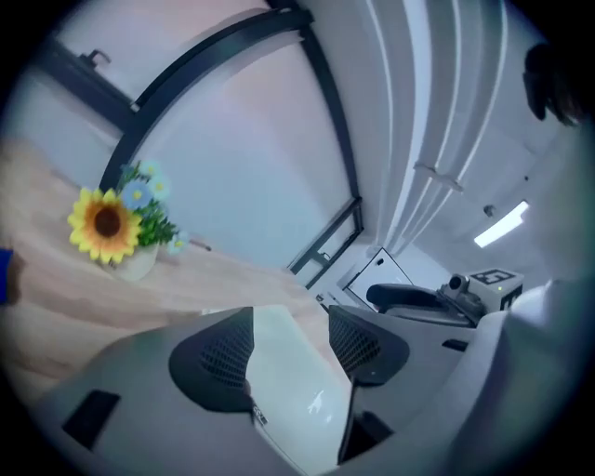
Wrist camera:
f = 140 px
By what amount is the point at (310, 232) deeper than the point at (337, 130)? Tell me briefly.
65.8 cm more distance.
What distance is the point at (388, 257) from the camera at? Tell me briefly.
Depth: 203.8 cm.
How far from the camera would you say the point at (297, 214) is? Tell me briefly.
Depth: 116.0 cm.
